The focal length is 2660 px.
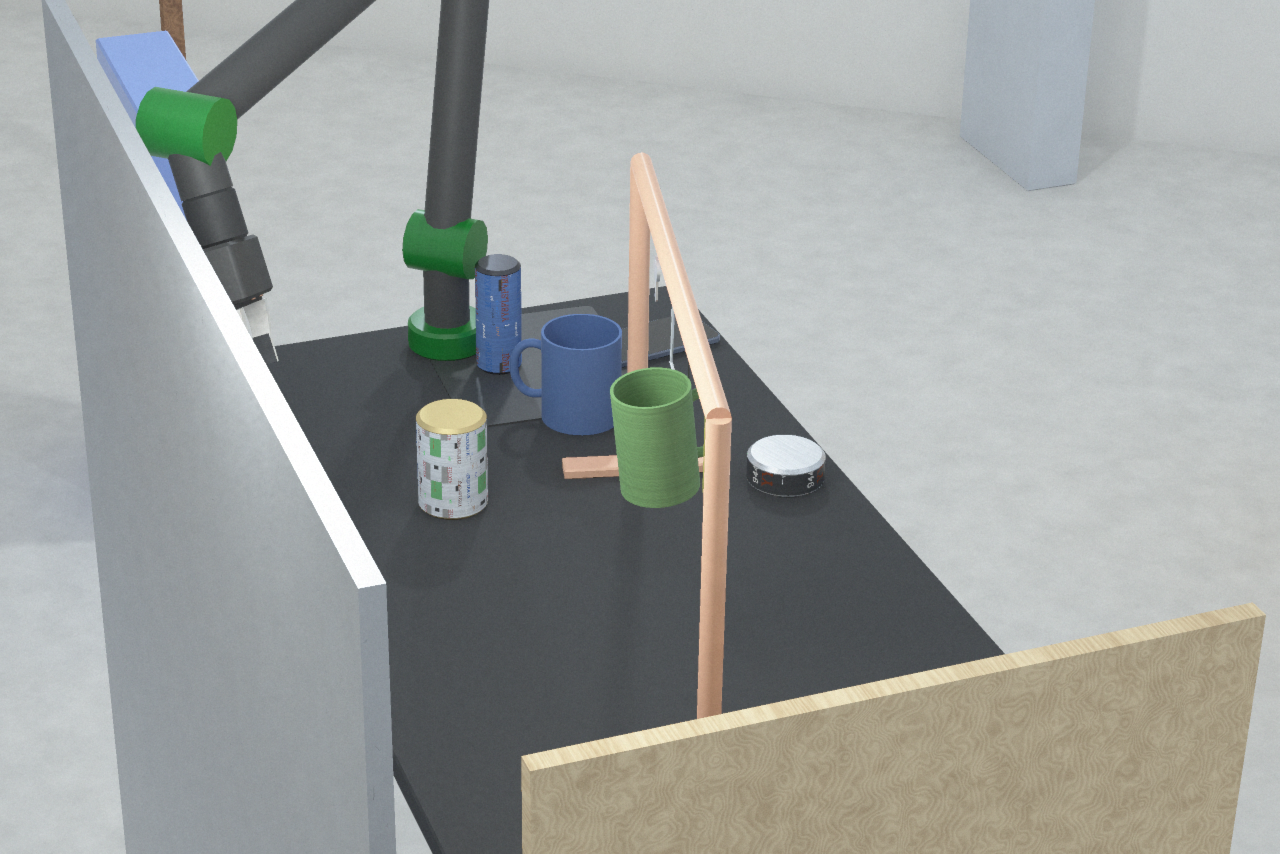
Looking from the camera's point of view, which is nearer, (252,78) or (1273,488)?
(252,78)

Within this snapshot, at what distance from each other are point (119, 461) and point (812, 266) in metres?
2.671

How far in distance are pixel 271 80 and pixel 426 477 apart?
17.41 inches

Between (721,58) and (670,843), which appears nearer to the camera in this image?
(670,843)

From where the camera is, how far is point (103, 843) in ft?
12.130

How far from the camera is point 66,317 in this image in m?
5.119

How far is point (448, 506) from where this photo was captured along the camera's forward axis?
9.185 ft

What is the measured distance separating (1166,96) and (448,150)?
126.55 inches

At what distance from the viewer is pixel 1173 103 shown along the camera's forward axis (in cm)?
591.1

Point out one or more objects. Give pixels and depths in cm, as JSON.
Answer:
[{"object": "mug", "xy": [575, 372], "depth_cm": 293.5}]

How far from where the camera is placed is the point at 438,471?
109.49 inches

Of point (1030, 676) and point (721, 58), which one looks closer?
point (1030, 676)

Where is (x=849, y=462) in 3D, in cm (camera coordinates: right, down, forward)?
(36.8, 6.2, 466.7)

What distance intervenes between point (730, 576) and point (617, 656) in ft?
0.617

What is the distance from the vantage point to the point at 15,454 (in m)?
4.650

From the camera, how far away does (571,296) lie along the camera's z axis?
5231 millimetres

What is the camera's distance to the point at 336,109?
6.061 metres

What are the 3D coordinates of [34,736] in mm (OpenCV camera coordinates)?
(-893, 456, 3916)
